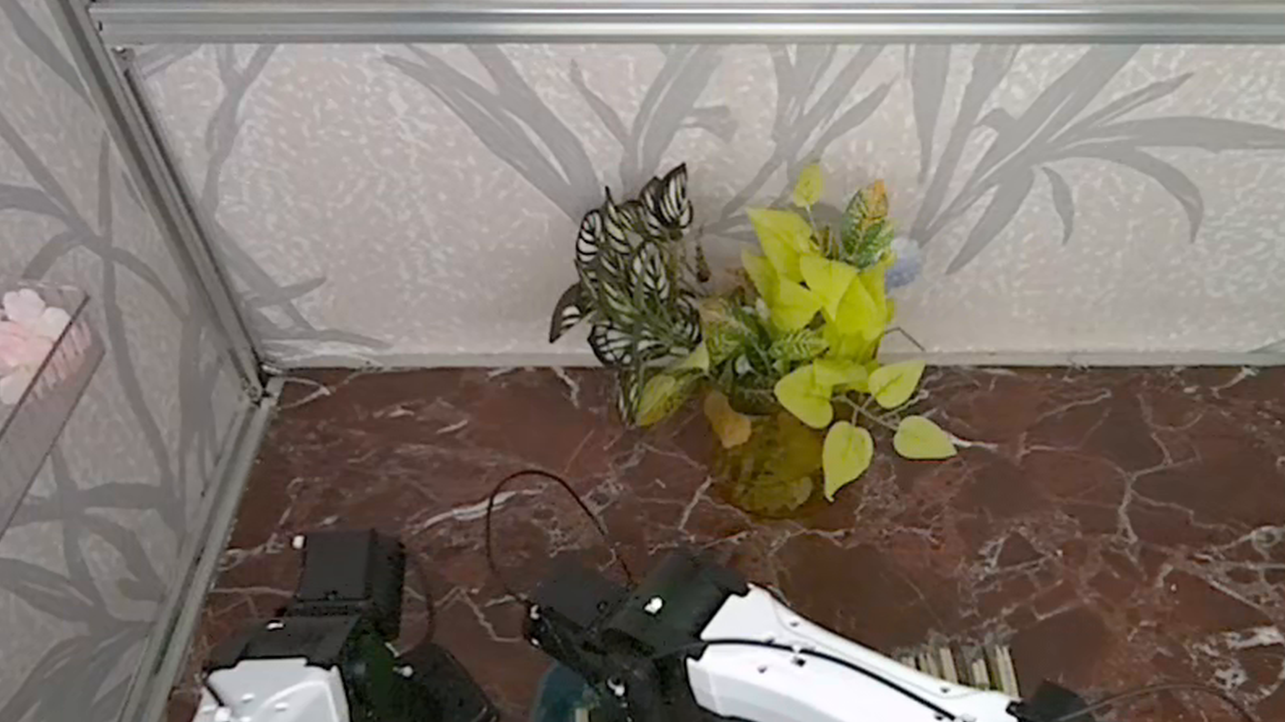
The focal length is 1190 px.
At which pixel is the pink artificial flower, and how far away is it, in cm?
(26, 349), 77.0 cm
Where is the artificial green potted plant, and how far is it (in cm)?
(782, 357), 92.9 cm
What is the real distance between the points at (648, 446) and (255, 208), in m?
0.428
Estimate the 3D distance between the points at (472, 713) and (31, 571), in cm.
41.2
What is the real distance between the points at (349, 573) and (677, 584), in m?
0.197
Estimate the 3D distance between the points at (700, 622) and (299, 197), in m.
0.680
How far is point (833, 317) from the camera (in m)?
0.916
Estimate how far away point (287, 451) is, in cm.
116.0
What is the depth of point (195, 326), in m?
1.169
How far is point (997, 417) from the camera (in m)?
1.196
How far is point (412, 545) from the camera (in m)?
1.092
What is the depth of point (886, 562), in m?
1.081
